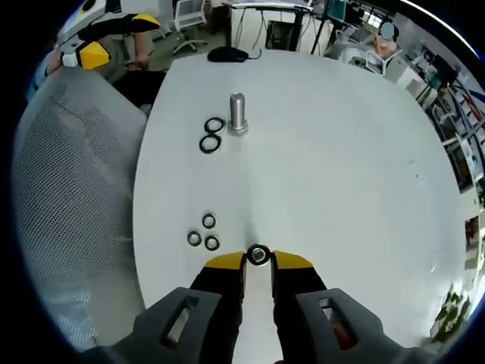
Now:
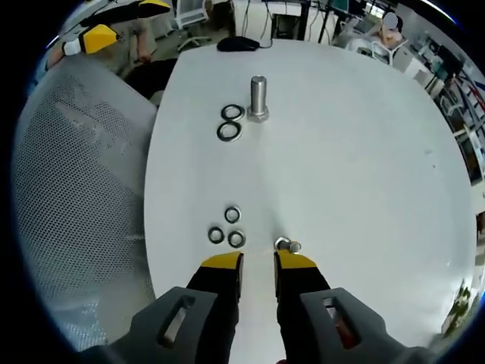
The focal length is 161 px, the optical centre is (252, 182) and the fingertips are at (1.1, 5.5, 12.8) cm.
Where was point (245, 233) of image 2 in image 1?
[220, 238]
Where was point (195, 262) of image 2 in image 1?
[178, 261]
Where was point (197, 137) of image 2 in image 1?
[182, 147]
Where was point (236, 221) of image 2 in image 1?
[213, 226]
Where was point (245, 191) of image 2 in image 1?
[223, 199]
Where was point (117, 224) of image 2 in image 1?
[108, 225]
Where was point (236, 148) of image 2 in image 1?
[217, 159]
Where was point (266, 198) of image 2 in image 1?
[241, 206]
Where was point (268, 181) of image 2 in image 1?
[244, 191]
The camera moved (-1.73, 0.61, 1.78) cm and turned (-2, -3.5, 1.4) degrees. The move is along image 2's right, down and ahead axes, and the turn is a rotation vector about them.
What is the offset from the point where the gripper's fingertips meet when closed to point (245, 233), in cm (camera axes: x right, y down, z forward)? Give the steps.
Match in image 1: (220, 238)
Lens distortion: too large to triangulate
Estimated depth ≈ 16.8 cm
Right of the camera ≈ -0.8 cm
Down from the camera ≈ 5.6 cm
From the fingertips = (right, down, depth) - fingertips = (-0.8, 5.6, 16.8) - (1.1, 5.5, 12.8) = (-1.9, 0.1, 4.0) cm
If I closed now, would that point be between the fingertips? no
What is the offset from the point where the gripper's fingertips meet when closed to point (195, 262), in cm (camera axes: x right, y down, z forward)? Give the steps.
Match in image 1: (178, 261)
Lens distortion: too large to triangulate
Estimated depth ≈ 15.6 cm
Right of the camera ≈ -6.4 cm
Down from the camera ≈ 8.9 cm
From the fingertips = (right, down, depth) - fingertips = (-6.4, 8.9, 15.6) - (1.1, 5.5, 12.8) = (-7.5, 3.4, 2.8) cm
If I closed now, would that point be between the fingertips? no
